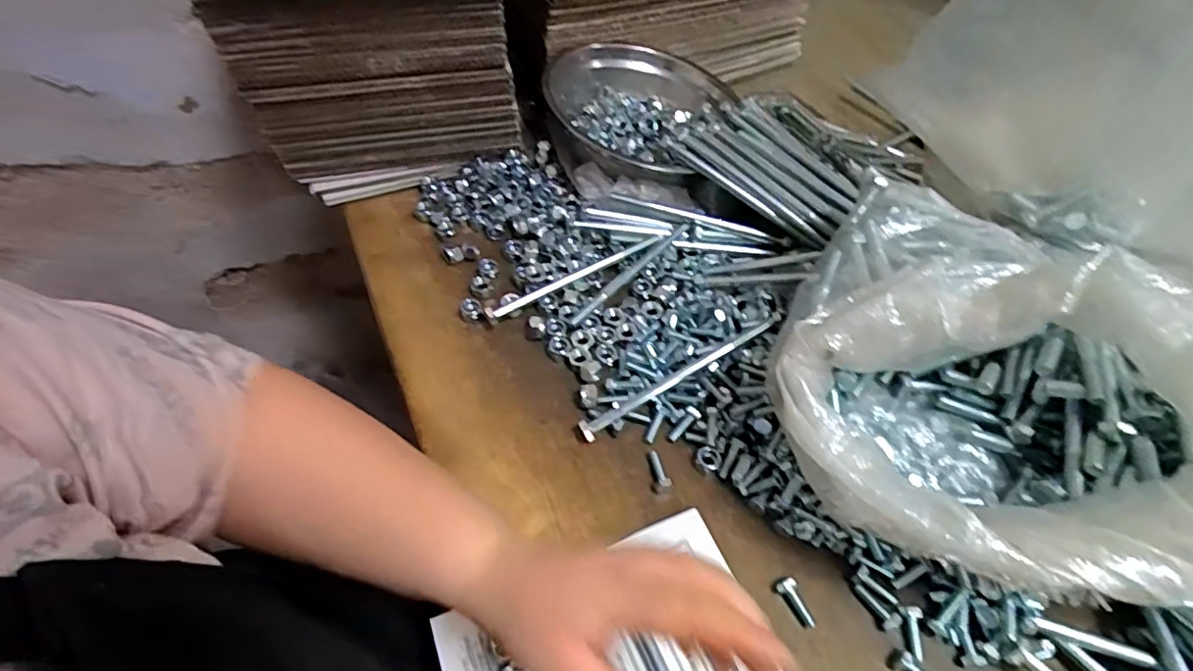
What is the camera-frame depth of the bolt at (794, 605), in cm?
38.2
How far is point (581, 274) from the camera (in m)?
0.515
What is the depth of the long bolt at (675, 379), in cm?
45.5
